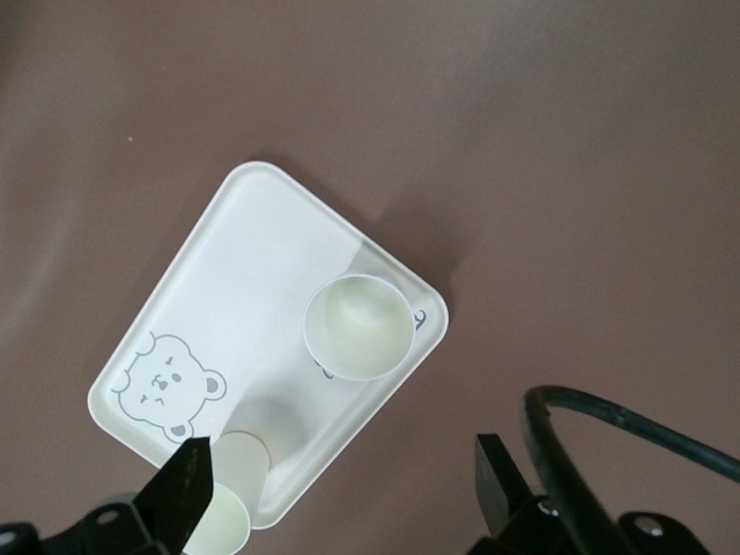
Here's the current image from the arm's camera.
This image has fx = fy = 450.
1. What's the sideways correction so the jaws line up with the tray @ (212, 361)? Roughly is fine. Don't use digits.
left by five inches
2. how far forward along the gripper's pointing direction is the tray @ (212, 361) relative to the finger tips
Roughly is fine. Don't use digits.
ten inches
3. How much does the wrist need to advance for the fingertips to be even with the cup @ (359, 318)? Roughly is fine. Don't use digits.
nine inches
